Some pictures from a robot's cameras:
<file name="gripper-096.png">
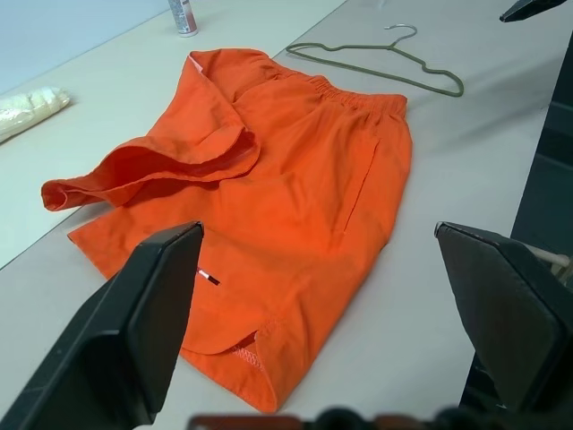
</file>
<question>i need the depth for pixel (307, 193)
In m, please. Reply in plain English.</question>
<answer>The distance between the lens and pixel (307, 193) is 0.321 metres.</answer>
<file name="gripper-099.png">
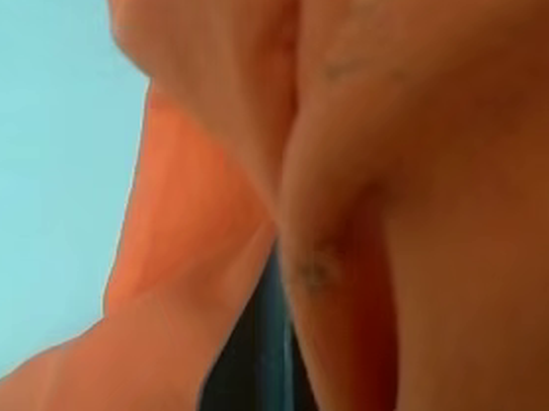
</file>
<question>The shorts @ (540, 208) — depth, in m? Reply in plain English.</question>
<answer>The shorts @ (540, 208) are at a depth of 0.059 metres.</answer>
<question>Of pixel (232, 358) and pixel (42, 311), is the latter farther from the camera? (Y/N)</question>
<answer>Y</answer>
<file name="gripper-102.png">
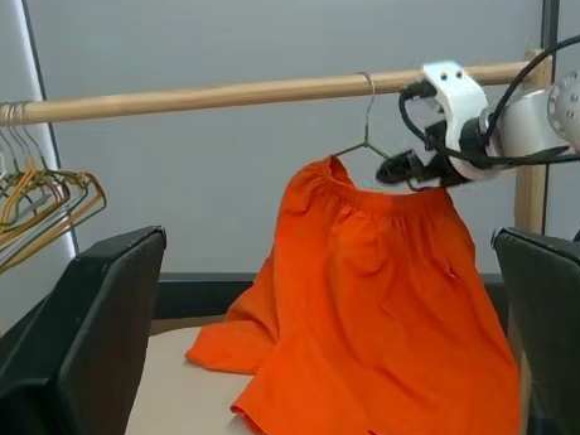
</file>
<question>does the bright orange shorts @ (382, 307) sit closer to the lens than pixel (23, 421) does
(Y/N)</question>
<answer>N</answer>
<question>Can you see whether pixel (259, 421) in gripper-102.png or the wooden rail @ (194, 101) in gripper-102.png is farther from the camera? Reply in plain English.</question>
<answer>Comparing pixel (259, 421) in gripper-102.png with the wooden rail @ (194, 101) in gripper-102.png, the object at greater depth is the wooden rail @ (194, 101) in gripper-102.png.</answer>
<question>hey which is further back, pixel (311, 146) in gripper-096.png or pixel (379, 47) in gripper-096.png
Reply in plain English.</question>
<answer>Between pixel (311, 146) in gripper-096.png and pixel (379, 47) in gripper-096.png, the one lying at greater depth is pixel (379, 47) in gripper-096.png.</answer>
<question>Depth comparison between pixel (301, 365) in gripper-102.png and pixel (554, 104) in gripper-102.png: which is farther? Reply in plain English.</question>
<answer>Between pixel (301, 365) in gripper-102.png and pixel (554, 104) in gripper-102.png, the object deeper in the scene is pixel (301, 365) in gripper-102.png.</answer>
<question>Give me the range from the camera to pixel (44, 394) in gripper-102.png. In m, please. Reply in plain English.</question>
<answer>The camera's distance to pixel (44, 394) in gripper-102.png comes out to 0.061 metres.</answer>
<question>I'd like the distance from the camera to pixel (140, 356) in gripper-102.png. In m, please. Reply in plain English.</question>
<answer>By my estimate, pixel (140, 356) in gripper-102.png is 0.087 metres from the camera.</answer>
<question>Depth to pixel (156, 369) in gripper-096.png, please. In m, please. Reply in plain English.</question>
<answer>Pixel (156, 369) in gripper-096.png sits 0.069 metres from the camera.</answer>
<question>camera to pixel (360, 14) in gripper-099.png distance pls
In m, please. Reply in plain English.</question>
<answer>The camera's distance to pixel (360, 14) in gripper-099.png comes out to 0.065 metres.</answer>
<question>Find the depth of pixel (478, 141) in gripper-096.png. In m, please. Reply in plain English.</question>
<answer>Pixel (478, 141) in gripper-096.png lies at roughly 0.351 metres from the camera.</answer>
